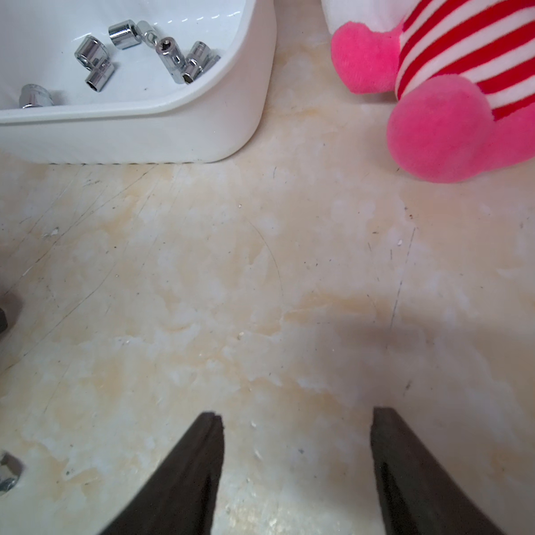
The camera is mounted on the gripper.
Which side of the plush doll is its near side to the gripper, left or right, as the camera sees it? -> Left
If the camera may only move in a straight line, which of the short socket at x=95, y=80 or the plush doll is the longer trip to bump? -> The short socket
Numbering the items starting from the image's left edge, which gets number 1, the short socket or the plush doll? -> The short socket
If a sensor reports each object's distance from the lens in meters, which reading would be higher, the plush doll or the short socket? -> The short socket
